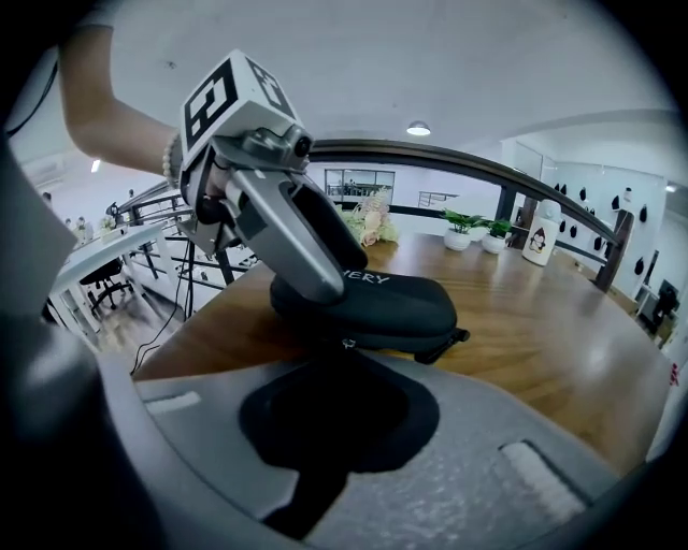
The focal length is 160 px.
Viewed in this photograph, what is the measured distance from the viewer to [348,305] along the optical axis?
0.311ft

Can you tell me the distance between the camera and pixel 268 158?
93 millimetres

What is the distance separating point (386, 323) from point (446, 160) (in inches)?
24.25

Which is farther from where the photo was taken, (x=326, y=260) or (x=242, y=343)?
(x=242, y=343)

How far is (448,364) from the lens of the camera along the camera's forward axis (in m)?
0.11

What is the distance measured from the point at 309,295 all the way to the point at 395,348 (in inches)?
2.97

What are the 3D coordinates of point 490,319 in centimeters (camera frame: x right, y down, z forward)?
(16.2, 5.5, 14.2)

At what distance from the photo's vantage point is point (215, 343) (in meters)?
0.11

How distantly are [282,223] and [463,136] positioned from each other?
174.11 inches

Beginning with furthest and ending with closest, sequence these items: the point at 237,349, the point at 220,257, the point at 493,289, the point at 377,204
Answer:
the point at 220,257 → the point at 377,204 → the point at 493,289 → the point at 237,349

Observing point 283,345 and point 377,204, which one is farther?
point 377,204

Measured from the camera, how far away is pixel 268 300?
16.3 cm

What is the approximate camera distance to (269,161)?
95mm

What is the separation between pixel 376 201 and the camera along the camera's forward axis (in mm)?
315

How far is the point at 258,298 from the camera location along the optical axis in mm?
166

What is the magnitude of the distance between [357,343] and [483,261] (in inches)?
13.30

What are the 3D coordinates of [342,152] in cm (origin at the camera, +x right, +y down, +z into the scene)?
(-1.1, -41.2, 49.3)
